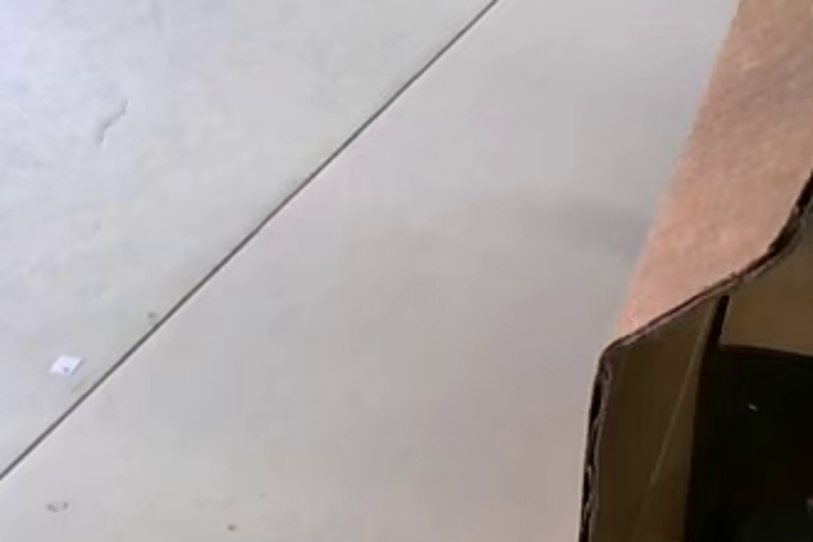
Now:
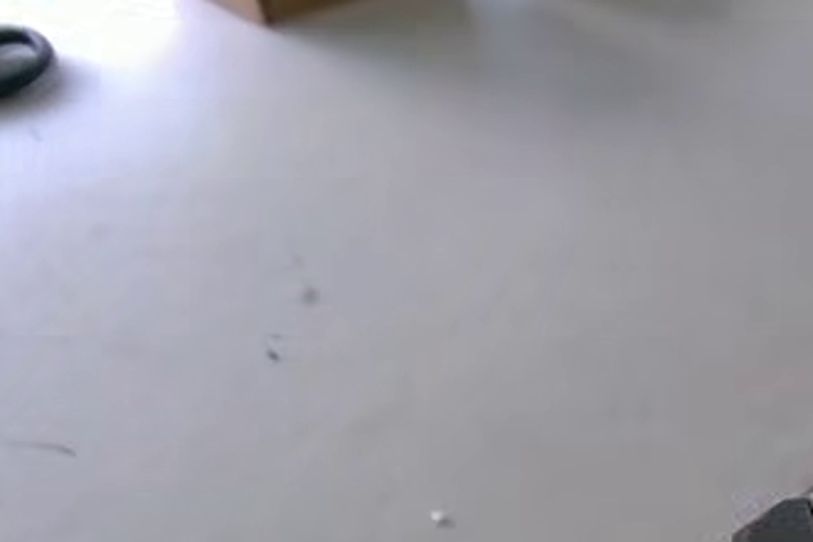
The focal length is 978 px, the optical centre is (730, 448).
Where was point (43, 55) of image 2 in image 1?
out of view
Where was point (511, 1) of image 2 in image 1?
out of view
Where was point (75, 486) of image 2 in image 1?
out of view
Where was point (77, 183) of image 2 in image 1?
out of view
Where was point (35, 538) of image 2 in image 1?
out of view
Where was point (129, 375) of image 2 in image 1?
out of view
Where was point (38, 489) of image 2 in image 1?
out of view
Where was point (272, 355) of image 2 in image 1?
out of view
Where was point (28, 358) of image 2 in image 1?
out of view
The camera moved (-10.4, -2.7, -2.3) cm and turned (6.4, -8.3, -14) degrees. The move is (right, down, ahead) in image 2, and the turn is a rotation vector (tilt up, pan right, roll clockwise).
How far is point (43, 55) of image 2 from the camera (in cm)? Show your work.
Match in image 1: out of view, so can't triangulate
Estimated depth ~ 31.4 cm
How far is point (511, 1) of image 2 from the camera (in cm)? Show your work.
Match in image 1: out of view, so can't triangulate
Estimated depth ~ 39.0 cm
